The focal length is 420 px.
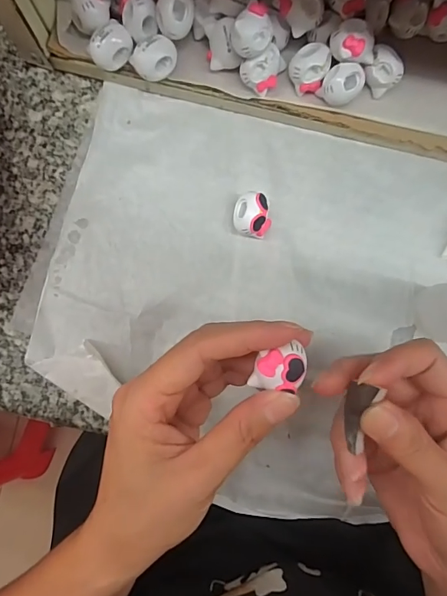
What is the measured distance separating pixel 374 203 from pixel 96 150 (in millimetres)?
176

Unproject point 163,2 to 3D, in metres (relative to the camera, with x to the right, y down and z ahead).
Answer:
(-0.033, -0.160, 0.229)

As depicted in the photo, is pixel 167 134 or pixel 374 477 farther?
pixel 167 134

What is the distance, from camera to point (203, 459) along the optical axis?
6.62 inches

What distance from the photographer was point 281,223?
26.2 centimetres

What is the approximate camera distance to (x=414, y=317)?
0.26 m

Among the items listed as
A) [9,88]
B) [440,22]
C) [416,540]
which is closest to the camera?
[416,540]

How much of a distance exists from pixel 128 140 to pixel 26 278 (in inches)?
4.21

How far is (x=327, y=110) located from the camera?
0.25 m

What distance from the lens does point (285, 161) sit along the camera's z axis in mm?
266

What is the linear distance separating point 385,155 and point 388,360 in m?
0.15

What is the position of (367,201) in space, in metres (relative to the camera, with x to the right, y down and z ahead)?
(0.090, -0.060, 0.263)

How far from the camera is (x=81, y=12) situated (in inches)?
9.31

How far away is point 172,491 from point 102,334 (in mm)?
109

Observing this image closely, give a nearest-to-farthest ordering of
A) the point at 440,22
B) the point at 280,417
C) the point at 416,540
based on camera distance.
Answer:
1. the point at 280,417
2. the point at 416,540
3. the point at 440,22

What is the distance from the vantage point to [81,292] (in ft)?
0.80

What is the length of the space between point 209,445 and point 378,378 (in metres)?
0.08

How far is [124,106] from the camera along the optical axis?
26.9 centimetres

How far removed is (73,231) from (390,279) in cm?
19.4

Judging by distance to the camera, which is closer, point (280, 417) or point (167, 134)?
point (280, 417)

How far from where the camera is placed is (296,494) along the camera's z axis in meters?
0.25

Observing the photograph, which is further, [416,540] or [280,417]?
[416,540]

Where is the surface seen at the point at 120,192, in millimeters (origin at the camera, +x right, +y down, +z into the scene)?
(-62, -64, 256)
